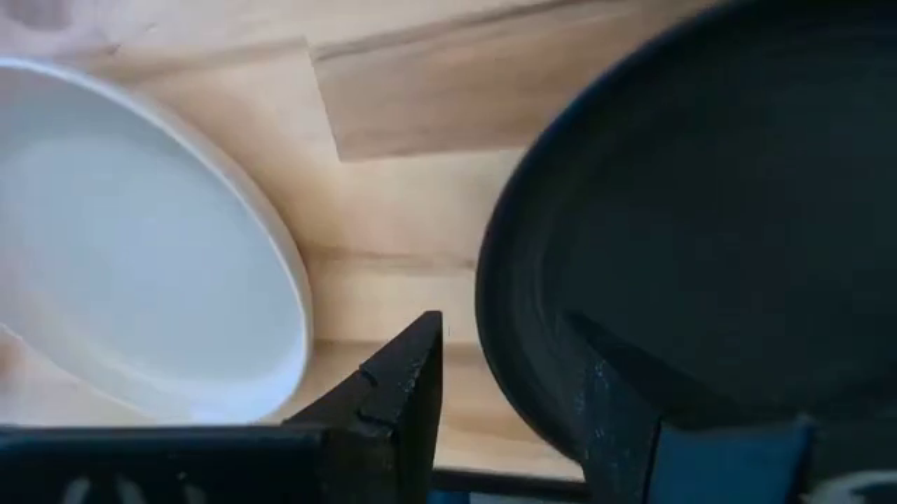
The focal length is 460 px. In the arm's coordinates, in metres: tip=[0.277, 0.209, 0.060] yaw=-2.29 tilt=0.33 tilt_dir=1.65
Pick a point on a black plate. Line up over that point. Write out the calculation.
Black plate: at (693, 224)
Where the gripper would land: (529, 211)
Error right in the image ≈ 0.054 m
Error up in the image ≈ 0.001 m
Image right, in the arm's axes = (cos(yaw), sin(yaw)) = (cos(-2.29), sin(-2.29)) = (-0.659, -0.752)
Image up, in the arm's axes = (-sin(yaw), cos(yaw)) = (0.752, -0.659)
Move = error right × image right + error up × image up = 0.054 × (-0.659, -0.752) + 0.001 × (0.752, -0.659) = (-0.035, -0.041) m
Target = tip + move = (0.277, 0.209) + (-0.035, -0.041) = (0.242, 0.168) m
Distance to move = √((-0.035)² + (-0.041)²) = 0.054 m
Lined up to begin with (within 0.02 m)? 0.054 ≥ 0.02, so no
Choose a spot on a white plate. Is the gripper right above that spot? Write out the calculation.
White plate: at (154, 286)
Where the gripper would land: (529, 211)
Error right in the image ≈ -0.181 m
Error up in the image ≈ -0.064 m
Image right, in the arm's axes = (cos(yaw), sin(yaw)) = (cos(-2.29), sin(-2.29)) = (-0.659, -0.752)
Image up, in the arm's axes = (-sin(yaw), cos(yaw)) = (0.752, -0.659)
Move = error right × image right + error up × image up = -0.181 × (-0.659, -0.752) + (-0.064) × (0.752, -0.659) = (0.071, 0.178) m
Target = tip + move = (0.277, 0.209) + (0.071, 0.178) = (0.348, 0.387) m
Distance to move = √(0.071² + 0.178²) = 0.192 m
Lined up (within 0.02 m)? 0.192 ≥ 0.02, so no
